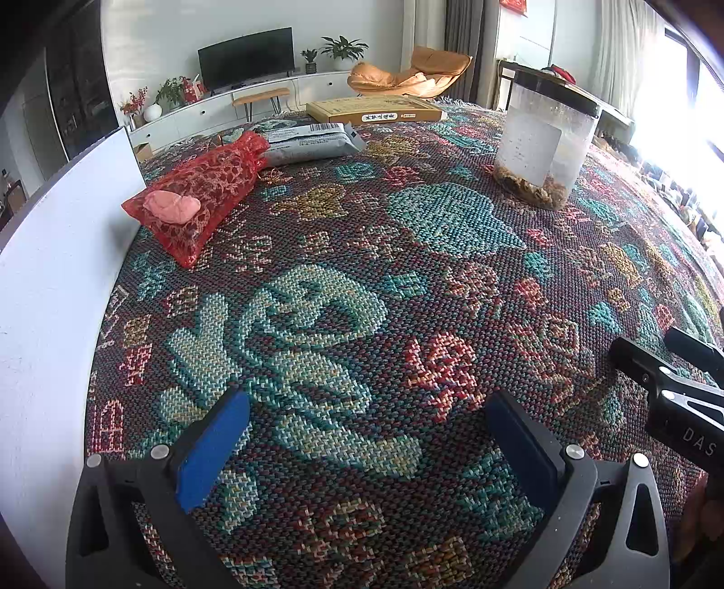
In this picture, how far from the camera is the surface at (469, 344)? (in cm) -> 13 cm.
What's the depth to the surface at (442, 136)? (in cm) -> 30 cm.
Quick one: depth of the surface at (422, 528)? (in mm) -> 79 mm.
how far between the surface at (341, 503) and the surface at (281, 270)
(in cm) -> 12 cm.
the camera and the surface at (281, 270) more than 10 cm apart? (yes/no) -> Yes.
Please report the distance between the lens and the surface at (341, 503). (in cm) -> 9 cm.
